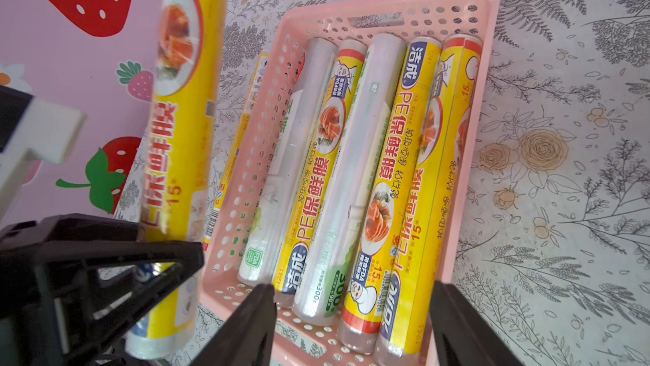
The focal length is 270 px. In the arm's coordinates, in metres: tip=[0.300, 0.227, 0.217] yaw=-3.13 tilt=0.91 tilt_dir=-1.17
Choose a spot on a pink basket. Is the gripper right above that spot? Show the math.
Pink basket: pixel (433, 11)
Where the gripper would land: (442, 273)
Error right in the picture ≈ 0.028 m, ignoring height (the point only appears left of the landing spot because of the viewpoint)
Error up in the picture ≈ 0.226 m
Picture right, in the arm's axes = (cos(yaw), sin(yaw)) = (cos(-3.13), sin(-3.13)) = (-1.000, -0.012)
Picture up, in the arm's axes = (-sin(yaw), cos(yaw)) = (0.012, -1.000)
Move = error right · picture right + error up · picture up = 0.028 · (-1.000, -0.012) + 0.226 · (0.012, -1.000) = (-0.025, -0.226) m
Goal = tip + move = (0.300, 0.227) + (-0.025, -0.226) = (0.275, 0.001) m
Distance to move = √((-0.025)² + (-0.226)²) = 0.227 m
Lined up (within 0.02 m)? 0.227 ≥ 0.02, so no
